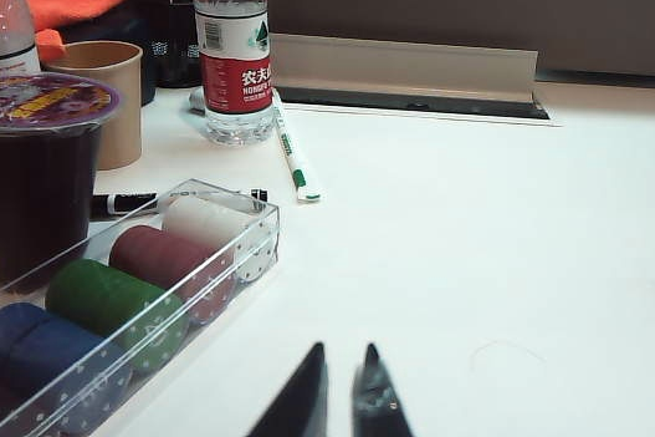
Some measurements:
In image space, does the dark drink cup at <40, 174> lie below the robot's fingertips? No.
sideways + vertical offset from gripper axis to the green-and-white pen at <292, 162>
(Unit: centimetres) 8.9 centimetres to the left / 18.2 centimetres down.
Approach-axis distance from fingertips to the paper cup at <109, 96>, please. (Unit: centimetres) About 24.3 centimetres.
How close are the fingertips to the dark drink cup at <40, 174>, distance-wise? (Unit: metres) About 0.282 metres.
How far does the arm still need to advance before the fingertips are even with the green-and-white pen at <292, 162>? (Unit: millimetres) About 365 millimetres.
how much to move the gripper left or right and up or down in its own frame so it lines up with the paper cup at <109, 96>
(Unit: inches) 6.5 inches to the left / 2.5 inches down.
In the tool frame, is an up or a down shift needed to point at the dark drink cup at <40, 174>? Down.
